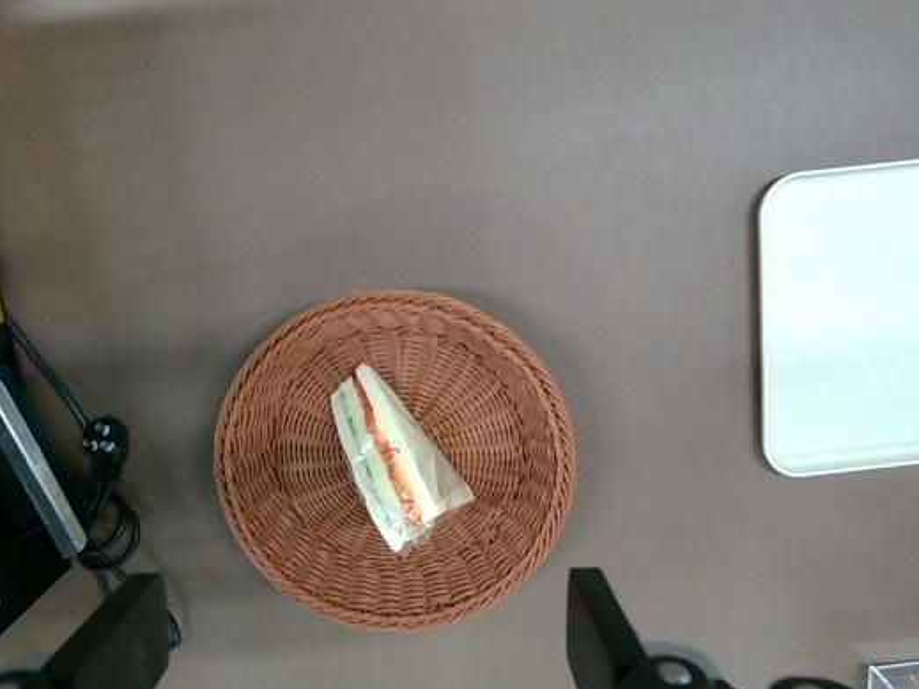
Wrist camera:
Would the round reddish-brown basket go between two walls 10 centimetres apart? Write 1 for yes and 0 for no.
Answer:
0
